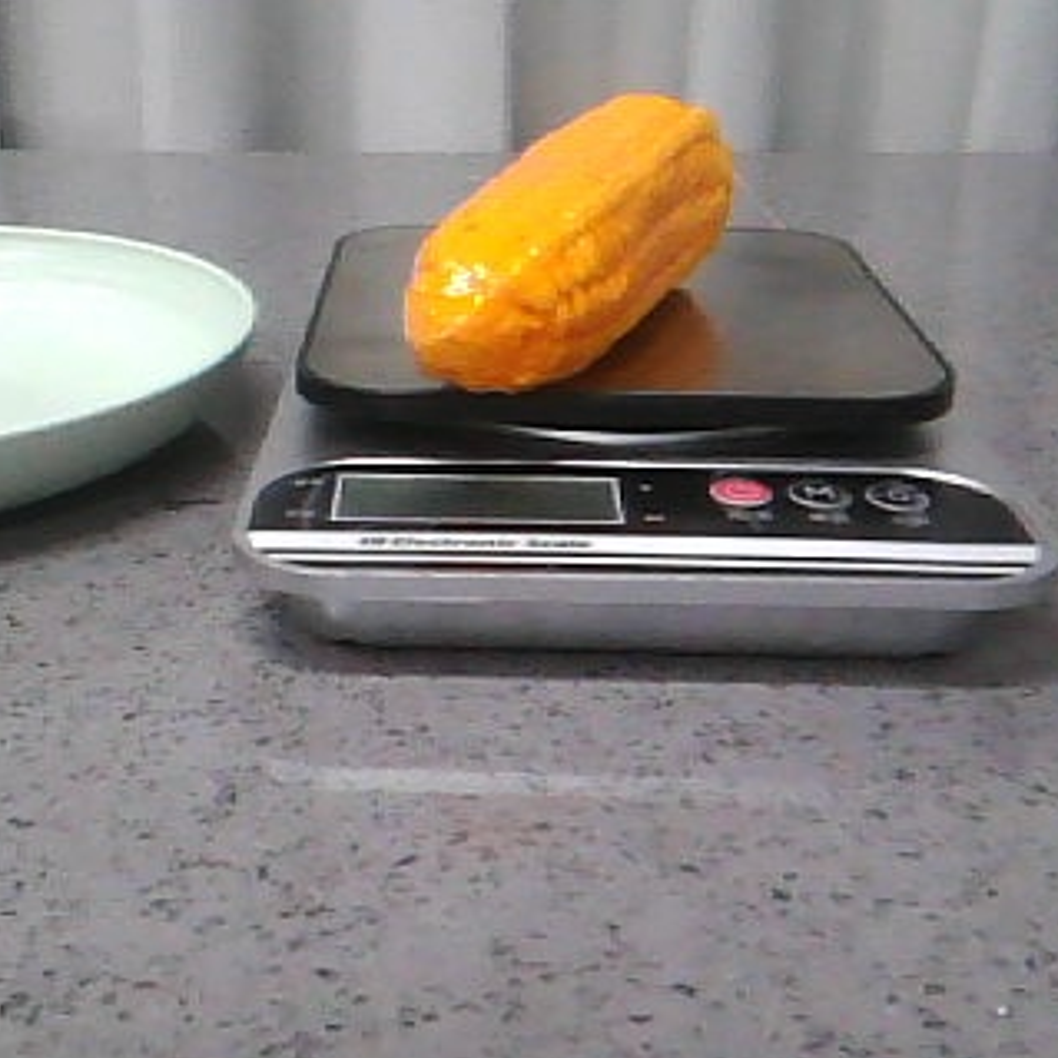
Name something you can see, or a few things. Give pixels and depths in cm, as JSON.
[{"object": "orange wrapped corn cob", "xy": [568, 237], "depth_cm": 31.0}, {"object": "silver black kitchen scale", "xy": [628, 416], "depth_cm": 32.3}]
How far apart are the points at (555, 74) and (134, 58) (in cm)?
21.0
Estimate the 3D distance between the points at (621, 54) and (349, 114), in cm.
14.1
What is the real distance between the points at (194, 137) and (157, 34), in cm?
4.8
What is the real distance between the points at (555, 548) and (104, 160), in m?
0.589
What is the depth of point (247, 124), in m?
0.791
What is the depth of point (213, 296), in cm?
43.9
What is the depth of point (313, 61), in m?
0.823
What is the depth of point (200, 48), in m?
0.748
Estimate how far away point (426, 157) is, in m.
0.768
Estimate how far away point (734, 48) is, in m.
0.745
